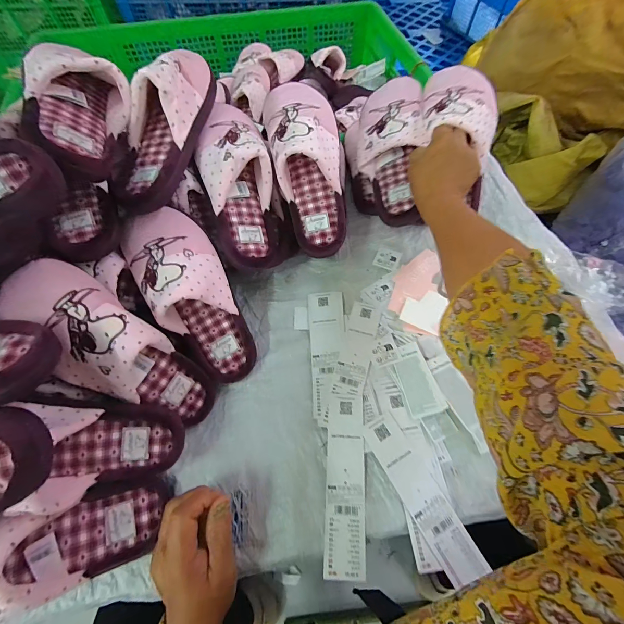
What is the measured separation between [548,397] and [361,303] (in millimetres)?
308

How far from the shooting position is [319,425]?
1.297ft

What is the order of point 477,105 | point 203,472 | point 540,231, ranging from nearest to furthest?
point 203,472 < point 477,105 < point 540,231

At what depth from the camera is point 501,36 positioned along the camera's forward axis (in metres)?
1.06

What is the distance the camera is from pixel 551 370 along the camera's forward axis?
0.673 ft

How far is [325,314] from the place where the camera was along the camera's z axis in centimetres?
47.0

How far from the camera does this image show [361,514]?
34.7cm

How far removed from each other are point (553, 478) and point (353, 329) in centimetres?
29.9

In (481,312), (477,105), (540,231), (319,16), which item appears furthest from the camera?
(319,16)

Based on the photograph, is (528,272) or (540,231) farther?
(540,231)

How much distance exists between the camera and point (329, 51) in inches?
33.43

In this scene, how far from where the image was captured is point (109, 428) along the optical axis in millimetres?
325

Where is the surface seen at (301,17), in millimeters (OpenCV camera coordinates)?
(-31, -910, 963)

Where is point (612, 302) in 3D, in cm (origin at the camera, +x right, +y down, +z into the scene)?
(42.8, -1.4, 44.3)

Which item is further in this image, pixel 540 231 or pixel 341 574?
pixel 540 231

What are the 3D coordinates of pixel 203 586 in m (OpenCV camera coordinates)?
(-0.095, 0.241, 0.274)

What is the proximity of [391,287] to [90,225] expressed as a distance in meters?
0.40

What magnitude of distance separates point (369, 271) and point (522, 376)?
1.055 ft

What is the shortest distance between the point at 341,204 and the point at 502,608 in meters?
0.42

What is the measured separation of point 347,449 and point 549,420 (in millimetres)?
236

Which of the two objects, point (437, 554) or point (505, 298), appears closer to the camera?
point (505, 298)

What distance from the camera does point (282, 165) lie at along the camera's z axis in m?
0.40

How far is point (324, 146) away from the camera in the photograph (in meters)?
0.41
